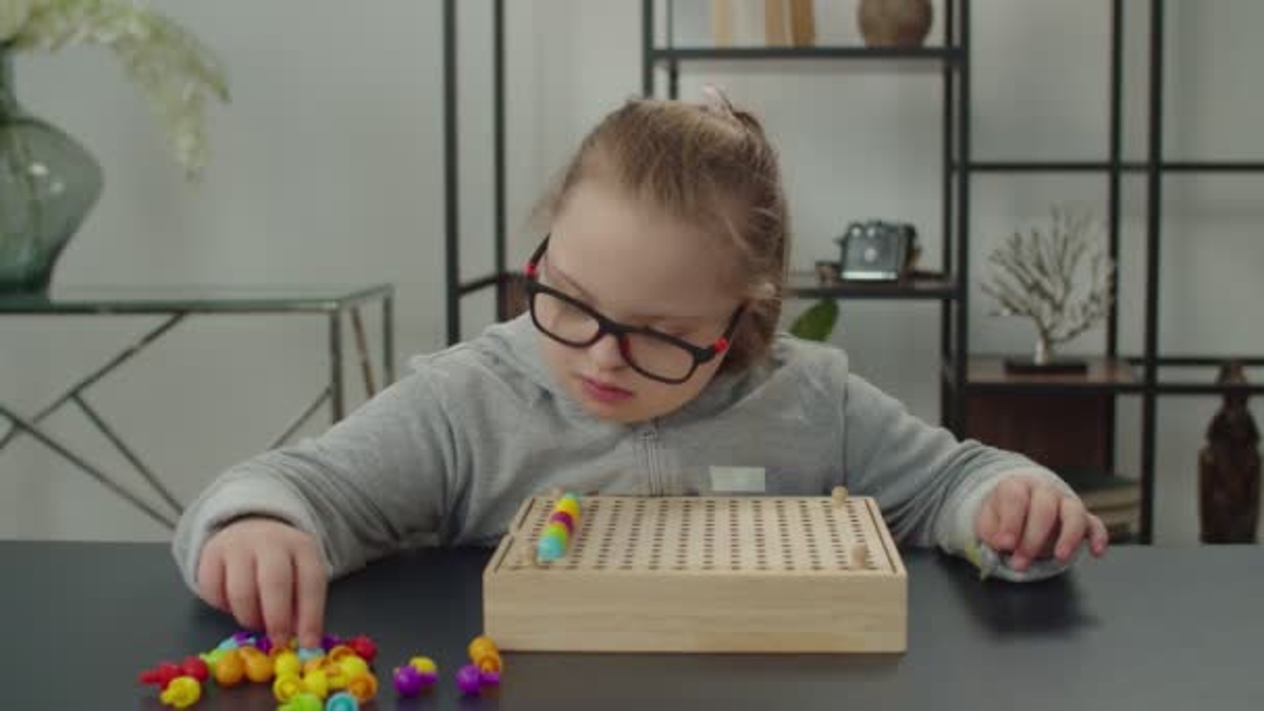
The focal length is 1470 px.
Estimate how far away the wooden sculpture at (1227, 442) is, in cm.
284.4
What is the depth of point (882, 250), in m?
2.756
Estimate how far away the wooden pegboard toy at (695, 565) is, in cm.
71.0
